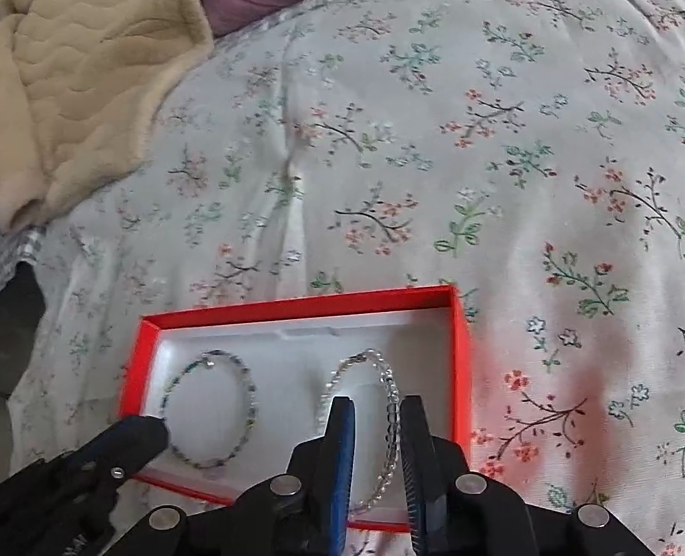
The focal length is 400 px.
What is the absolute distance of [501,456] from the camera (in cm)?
16.0

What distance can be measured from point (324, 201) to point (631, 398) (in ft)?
0.727

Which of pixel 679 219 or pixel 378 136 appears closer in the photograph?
pixel 679 219

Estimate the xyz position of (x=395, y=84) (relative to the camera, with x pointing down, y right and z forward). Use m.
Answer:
(-0.149, 0.038, 0.280)

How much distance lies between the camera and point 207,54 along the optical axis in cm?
48.0

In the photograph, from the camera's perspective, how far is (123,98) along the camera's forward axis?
48.5 centimetres

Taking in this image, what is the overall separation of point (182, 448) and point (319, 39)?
0.348 m

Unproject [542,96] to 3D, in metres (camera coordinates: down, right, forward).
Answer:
(-0.131, 0.137, 0.236)

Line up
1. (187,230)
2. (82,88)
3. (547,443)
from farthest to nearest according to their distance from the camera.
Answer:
(82,88) > (187,230) > (547,443)

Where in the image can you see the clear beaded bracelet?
(384, 402)

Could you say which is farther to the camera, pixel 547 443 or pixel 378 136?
pixel 378 136

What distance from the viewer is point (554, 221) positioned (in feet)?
0.651

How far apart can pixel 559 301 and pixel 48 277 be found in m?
0.702

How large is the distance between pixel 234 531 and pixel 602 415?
0.527 ft

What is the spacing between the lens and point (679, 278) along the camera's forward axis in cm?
15.2

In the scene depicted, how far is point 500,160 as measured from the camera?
0.228m

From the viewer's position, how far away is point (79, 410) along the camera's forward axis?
12.12 inches

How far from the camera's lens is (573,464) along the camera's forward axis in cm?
14.0
